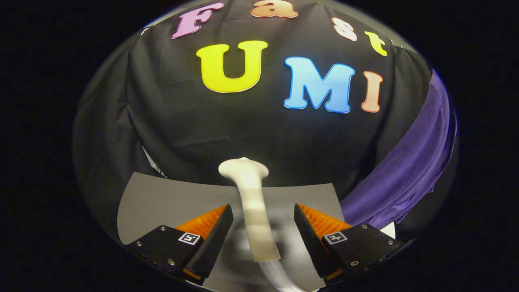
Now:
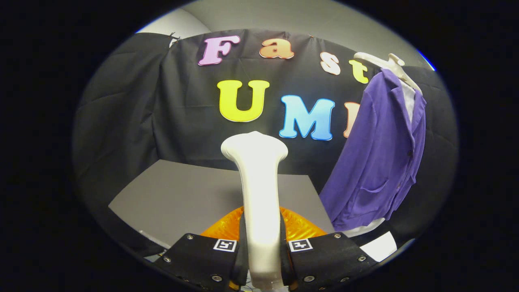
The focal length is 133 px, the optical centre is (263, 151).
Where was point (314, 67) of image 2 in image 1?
[325, 29]
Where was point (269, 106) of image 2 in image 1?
[268, 70]
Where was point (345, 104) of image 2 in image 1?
[365, 73]
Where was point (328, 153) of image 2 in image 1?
[345, 128]
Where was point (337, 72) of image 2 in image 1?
[354, 38]
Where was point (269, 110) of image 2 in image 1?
[268, 75]
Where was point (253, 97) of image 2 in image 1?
[246, 60]
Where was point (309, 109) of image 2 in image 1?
[322, 75]
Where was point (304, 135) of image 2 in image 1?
[316, 106]
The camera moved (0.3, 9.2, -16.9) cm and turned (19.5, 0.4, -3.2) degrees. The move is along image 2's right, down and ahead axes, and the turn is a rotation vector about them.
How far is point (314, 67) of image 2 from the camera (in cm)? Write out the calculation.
Match in image 1: (325, 29)
Lens distortion: too large to triangulate
Estimated depth ~ 65.4 cm
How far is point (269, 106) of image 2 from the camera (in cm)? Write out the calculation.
Match in image 1: (268, 70)
Lens distortion: too large to triangulate
Estimated depth ~ 77.1 cm
